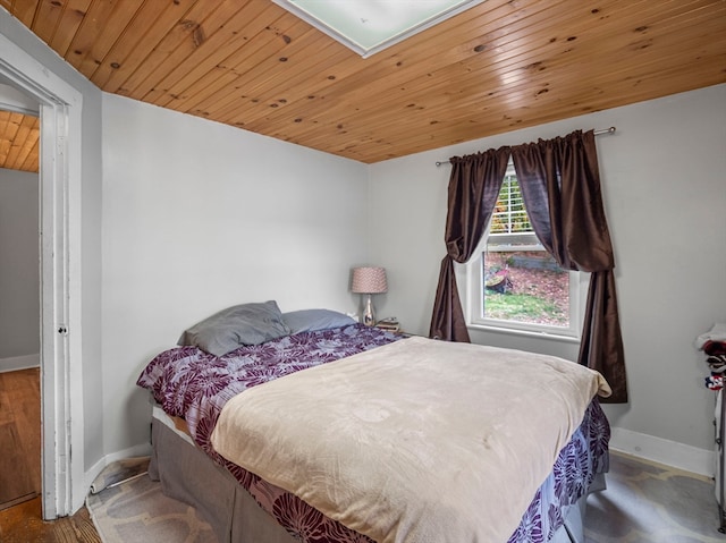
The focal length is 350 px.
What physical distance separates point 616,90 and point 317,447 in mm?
2617

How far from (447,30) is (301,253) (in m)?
2.18

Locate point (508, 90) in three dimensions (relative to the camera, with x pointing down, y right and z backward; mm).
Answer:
(-1117, 897, -2174)

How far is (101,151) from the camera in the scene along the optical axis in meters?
2.17

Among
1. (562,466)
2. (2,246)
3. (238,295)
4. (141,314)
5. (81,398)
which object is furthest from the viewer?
(2,246)

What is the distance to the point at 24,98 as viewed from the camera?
6.73ft

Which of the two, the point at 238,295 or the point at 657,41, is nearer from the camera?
the point at 657,41

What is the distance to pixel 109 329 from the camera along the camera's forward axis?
7.29 ft

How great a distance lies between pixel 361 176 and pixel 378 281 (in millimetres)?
1213

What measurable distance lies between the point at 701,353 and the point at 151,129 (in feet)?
12.6

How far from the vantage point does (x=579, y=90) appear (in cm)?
217

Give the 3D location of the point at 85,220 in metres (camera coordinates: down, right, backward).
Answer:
(-0.29, -1.56, -1.99)

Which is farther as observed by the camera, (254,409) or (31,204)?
(31,204)

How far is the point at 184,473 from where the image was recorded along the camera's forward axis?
6.07 feet

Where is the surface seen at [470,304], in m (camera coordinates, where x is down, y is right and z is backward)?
(0.30, 0.98, -3.22)

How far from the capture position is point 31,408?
309 centimetres

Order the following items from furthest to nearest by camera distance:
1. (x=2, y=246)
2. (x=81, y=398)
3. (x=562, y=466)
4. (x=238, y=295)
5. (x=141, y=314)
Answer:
(x=2, y=246) → (x=238, y=295) → (x=141, y=314) → (x=81, y=398) → (x=562, y=466)

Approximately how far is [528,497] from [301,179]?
9.62ft

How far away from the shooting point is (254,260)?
9.68ft

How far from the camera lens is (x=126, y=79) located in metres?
2.03

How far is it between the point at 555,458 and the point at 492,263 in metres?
2.10

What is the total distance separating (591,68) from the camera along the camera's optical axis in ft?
6.27

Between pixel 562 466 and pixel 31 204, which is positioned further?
pixel 31 204
